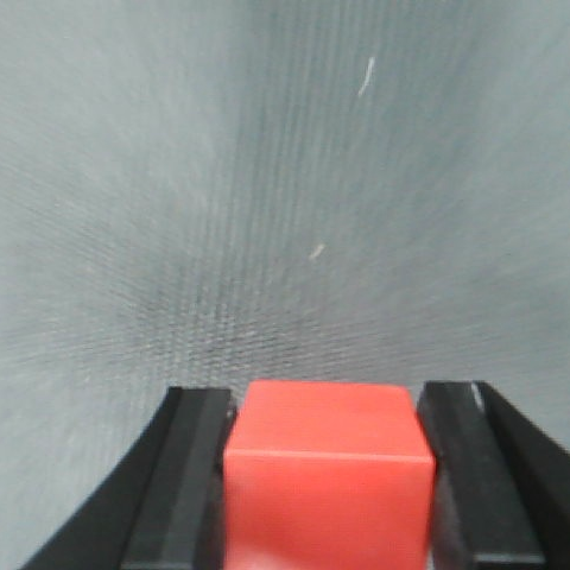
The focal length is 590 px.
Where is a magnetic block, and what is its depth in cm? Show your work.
Location: (329, 462)
Edge pixels: (225, 474), (434, 474)
Size in pixels = 434 - 225 = 209 px
True size ~ 3.2 cm
Distance = focal length * true size / size in pixels = 590 * 3.2 / 209 = 9.0 cm
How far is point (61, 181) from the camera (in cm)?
15.3
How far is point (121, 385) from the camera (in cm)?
15.9
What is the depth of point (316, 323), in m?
0.16
